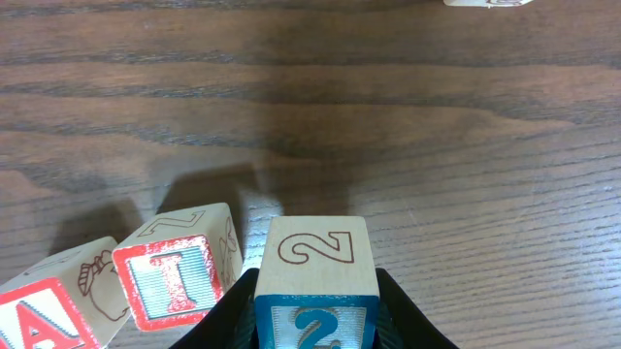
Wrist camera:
Can you measure the block seen at (40, 320) to pixel (551, 332)? Round it. Reply in plain English. -> The distance of the block seen at (40, 320) from pixel (551, 332) is about 20 cm.
Which is the far one, the block seen at (40, 320) or pixel (134, 331)? Reply in plain English. -> Out of the block seen at (40, 320) and pixel (134, 331), the one further from the camera is pixel (134, 331).
How far off is pixel (390, 269) from whoever took this picture? Round it. Reply in plain English. -> Relative to the camera, pixel (390, 269) sits at a depth of 13 cm.
Distance of pixel (522, 58) relative to pixel (376, 132)? Round it. Reply in plain English. -> Pixel (522, 58) lies at a distance from pixel (376, 132) of about 6 cm.
